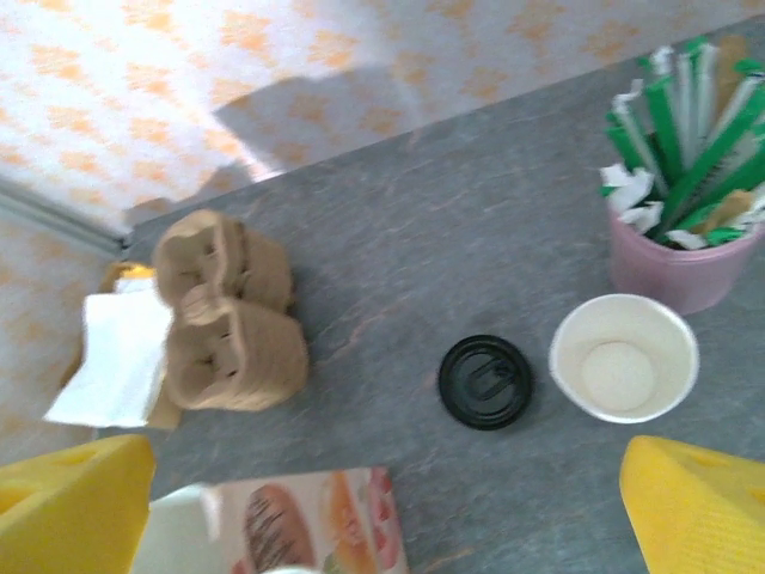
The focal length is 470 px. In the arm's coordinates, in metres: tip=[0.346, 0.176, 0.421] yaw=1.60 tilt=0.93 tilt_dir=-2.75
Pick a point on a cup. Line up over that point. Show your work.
Cup: at (624, 359)
Going straight down, the gripper lands at: (578, 471)
Gap right in the picture ≈ 0.056 m
Gap up in the picture ≈ 0.089 m
Picture right, in the arm's axes = (cos(yaw), sin(yaw)) = (cos(1.60), sin(1.60)) = (-0.029, 1.000)
Picture up, in the arm's axes = (-sin(yaw), cos(yaw)) = (-1.000, -0.029)
Move = gap right × picture right + gap up × picture up = 0.056 × (-0.029, 1.000) + 0.089 × (-1.000, -0.029) = (-0.091, 0.053) m
New position = tip + move = (0.346, 0.176) + (-0.091, 0.053) = (0.255, 0.229) m
Distance to move = √((-0.091)² + 0.053²) = 0.105 m
Lined up already (within 0.02 m)? 0.105 ≥ 0.02, so no
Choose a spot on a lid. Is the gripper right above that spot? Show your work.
Lid: at (484, 380)
Going straight down, the gripper lands at: (578, 471)
Gap right in the picture ≈ -0.072 m
Gap up in the picture ≈ 0.084 m
Picture right, in the arm's axes = (cos(yaw), sin(yaw)) = (cos(1.60), sin(1.60)) = (-0.029, 1.000)
Picture up, in the arm's axes = (-sin(yaw), cos(yaw)) = (-1.000, -0.029)
Move = gap right × picture right + gap up × picture up = -0.072 × (-0.029, 1.000) + 0.084 × (-1.000, -0.029) = (-0.082, -0.074) m
New position = tip + move = (0.346, 0.176) + (-0.082, -0.074) = (0.264, 0.102) m
Distance to move = √((-0.082)² + (-0.074)²) = 0.110 m
Lined up (within 0.02 m)? 0.110 ≥ 0.02, so no
